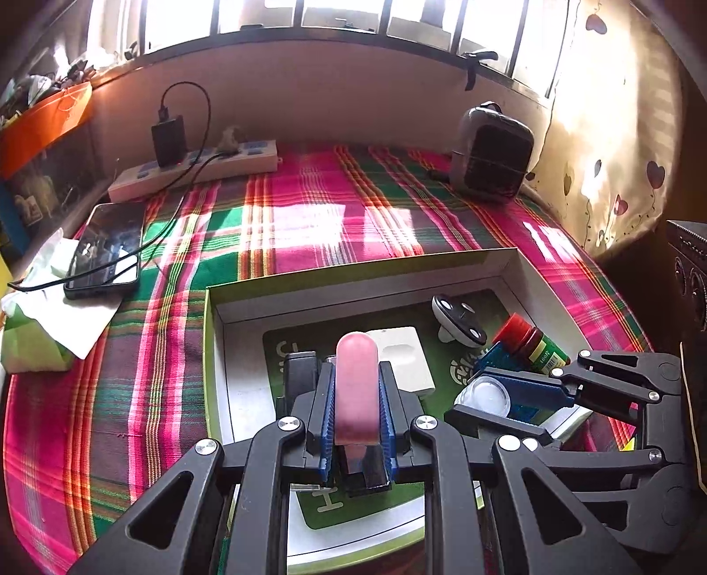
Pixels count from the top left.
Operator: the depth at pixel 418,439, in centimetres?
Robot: 7.4cm
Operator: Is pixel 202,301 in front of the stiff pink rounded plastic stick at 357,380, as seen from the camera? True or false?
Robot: False
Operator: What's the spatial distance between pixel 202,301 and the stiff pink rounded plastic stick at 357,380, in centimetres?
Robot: 13.0cm
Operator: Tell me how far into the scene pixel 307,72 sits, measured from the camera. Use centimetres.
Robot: 32.2cm
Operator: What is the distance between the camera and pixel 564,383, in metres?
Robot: 0.108m
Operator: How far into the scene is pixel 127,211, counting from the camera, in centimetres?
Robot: 22.1cm
